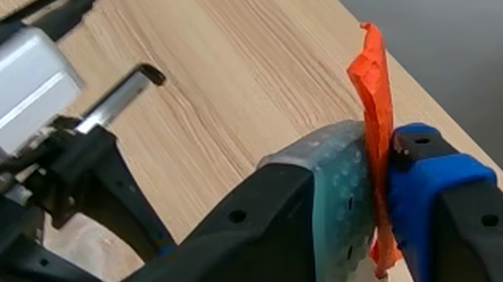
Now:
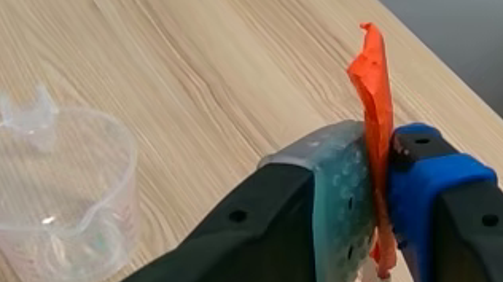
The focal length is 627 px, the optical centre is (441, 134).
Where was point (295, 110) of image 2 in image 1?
[279, 134]
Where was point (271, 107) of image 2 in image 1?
[255, 130]
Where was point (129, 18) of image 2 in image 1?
[117, 37]
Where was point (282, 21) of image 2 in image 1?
[269, 45]
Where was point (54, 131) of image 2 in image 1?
hidden
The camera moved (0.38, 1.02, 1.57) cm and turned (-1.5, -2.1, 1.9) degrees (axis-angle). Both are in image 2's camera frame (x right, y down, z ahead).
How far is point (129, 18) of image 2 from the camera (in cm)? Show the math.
Match in image 1: (117, 37)
Lens distortion: small
Corrected for the turn = (117, 37) rotated by (1.5, 2.1, -1.9) degrees = (141, 32)
Parallax in y = 32 - 18 = 14 px
Pixels from centre = 32 - 134 = -102 px
Depth = (focal length * move down - pixels from centre * move ahead) / parallax = (627 * 1.02 - (-102) * 1.57) / 14 = (639.54 - (-160.14)) / 14 = 799.68 / 14 = 57.1 cm
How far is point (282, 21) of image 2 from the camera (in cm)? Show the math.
Match in image 1: (269, 45)
Lens distortion: small
Corrected for the turn = (269, 45) rotated by (1.5, 2.1, -1.9) degrees = (290, 34)
Parallax in y = 34 - 21 = 13 px
Pixels from centre = 34 - 134 = -100 px
Depth = (focal length * move down - pixels from centre * move ahead) / parallax = (627 * 1.02 - (-100) * 1.57) / 13 = (639.54 - (-157)) / 13 = 796.54 / 13 = 61.3 cm
